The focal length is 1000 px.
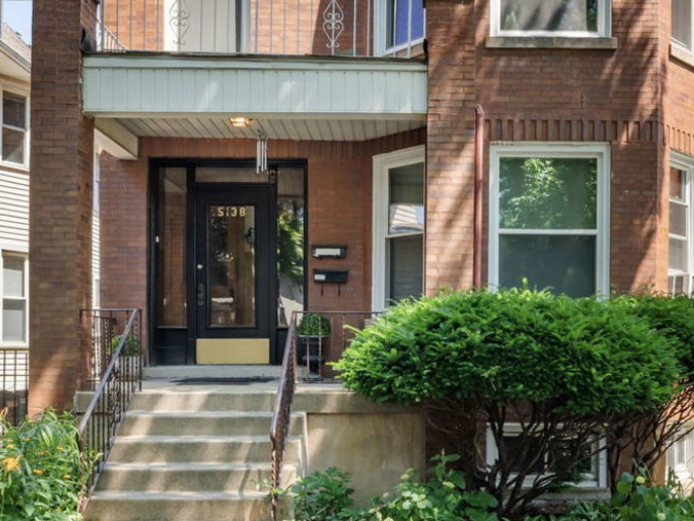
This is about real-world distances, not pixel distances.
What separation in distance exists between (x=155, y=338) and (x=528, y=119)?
16.4 ft

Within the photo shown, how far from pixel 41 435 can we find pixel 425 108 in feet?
15.5

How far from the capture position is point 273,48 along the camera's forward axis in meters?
11.4

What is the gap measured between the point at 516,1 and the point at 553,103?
3.86 ft

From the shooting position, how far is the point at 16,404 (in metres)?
15.6

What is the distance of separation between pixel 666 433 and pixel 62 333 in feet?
18.5

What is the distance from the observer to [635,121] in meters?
9.96

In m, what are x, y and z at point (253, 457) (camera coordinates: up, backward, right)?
(-1.66, -8.85, -0.78)

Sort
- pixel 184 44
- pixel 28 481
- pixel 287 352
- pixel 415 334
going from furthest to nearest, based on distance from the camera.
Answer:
pixel 184 44, pixel 287 352, pixel 415 334, pixel 28 481

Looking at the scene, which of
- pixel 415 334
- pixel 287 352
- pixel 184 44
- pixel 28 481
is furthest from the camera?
pixel 184 44

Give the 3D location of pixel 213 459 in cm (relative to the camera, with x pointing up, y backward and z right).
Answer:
(-168, -887, -112)

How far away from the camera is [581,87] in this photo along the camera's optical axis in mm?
10022

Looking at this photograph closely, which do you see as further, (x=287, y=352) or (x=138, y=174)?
(x=138, y=174)

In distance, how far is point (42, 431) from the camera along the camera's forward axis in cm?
742

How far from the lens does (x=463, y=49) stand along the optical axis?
9870mm

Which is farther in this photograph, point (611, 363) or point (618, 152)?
point (618, 152)

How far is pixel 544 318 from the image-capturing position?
25.7 feet

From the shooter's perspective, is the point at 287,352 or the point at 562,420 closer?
the point at 562,420

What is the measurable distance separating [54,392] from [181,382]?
1.20 metres

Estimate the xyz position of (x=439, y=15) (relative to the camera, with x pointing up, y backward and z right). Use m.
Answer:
(2.44, -9.82, 0.93)

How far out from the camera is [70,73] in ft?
32.2

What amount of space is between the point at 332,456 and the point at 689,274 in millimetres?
4563

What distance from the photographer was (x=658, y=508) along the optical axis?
748cm
